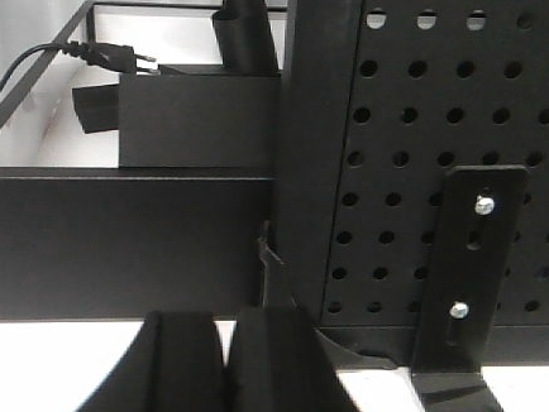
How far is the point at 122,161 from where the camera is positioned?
0.252 m

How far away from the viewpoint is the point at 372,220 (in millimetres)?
232

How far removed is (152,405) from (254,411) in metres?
0.014

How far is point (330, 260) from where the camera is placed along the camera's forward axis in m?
0.238

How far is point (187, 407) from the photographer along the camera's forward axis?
0.086 meters

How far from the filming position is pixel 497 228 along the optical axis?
0.236 metres

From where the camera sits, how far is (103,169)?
25.1 cm

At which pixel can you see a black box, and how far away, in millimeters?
(108, 228), 256 millimeters

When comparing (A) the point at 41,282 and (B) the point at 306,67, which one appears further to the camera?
(A) the point at 41,282

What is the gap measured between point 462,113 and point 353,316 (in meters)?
0.089

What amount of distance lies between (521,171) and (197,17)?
0.451 m

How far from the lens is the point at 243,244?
268 mm

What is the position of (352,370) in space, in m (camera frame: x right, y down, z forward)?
(0.032, 0.069, 0.266)

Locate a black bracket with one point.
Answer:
[474, 297]

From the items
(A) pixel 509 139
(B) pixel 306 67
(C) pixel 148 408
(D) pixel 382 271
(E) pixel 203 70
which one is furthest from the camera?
(E) pixel 203 70

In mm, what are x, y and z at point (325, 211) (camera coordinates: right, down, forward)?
(18, 2, 228)

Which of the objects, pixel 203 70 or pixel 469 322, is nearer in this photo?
pixel 469 322

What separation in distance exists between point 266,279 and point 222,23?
1.151ft

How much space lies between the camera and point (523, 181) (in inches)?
9.00
